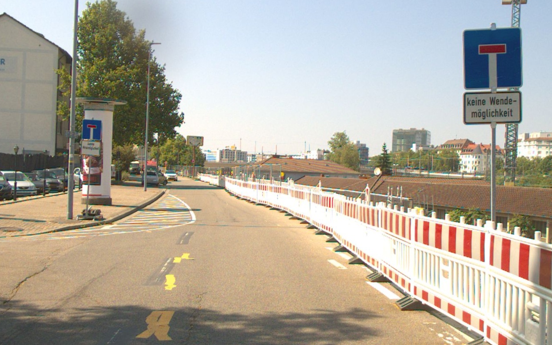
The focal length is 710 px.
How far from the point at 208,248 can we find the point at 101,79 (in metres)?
60.9

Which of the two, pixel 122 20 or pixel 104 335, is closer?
pixel 104 335

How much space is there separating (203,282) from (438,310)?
3438 mm

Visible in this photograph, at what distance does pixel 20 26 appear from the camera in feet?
223

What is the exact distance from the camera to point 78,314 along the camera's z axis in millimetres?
7748

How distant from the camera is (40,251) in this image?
45.7ft

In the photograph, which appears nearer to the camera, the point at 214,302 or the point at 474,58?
the point at 474,58

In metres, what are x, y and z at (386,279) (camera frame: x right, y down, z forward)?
(1.60, 1.46, 10.28)

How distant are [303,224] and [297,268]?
1067cm

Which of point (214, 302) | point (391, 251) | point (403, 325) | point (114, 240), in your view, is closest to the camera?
point (403, 325)

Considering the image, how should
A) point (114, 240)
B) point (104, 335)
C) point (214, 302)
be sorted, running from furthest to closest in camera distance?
point (114, 240)
point (214, 302)
point (104, 335)

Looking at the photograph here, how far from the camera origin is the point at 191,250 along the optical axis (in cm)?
1427

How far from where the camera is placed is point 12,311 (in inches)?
307

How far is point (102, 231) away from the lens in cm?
1930

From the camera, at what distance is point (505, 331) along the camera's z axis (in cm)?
589

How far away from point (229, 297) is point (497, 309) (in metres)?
3.64

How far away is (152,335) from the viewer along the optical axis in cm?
683

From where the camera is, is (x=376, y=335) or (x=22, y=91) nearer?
(x=376, y=335)

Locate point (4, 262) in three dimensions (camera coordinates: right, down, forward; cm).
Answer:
(-464, 146, 1215)

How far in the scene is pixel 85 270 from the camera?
1103 centimetres

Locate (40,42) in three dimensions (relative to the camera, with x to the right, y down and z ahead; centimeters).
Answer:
(-2263, -1192, 6821)

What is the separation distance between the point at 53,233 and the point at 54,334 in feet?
44.0

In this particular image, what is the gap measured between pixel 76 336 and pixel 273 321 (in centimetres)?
199
